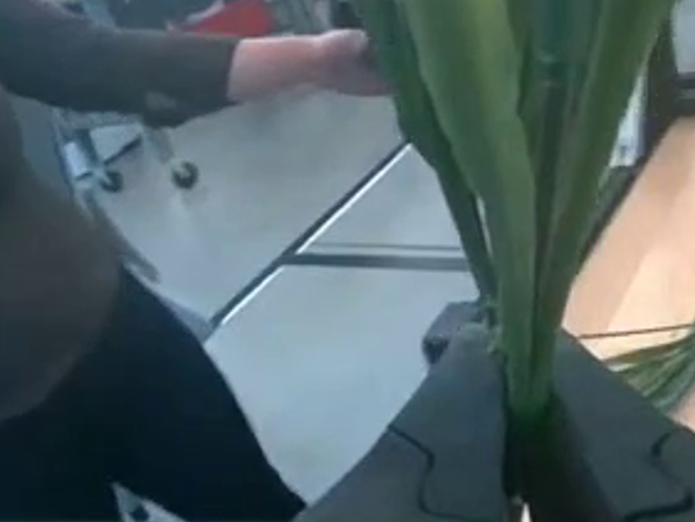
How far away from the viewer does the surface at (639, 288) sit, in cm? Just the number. 57.8
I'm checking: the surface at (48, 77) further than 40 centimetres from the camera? Yep.
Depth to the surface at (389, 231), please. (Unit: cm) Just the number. 258.6
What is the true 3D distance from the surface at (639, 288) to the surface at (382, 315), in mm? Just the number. 1573
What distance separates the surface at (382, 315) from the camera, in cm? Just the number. 214.1
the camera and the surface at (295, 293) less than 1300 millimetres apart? Nope.
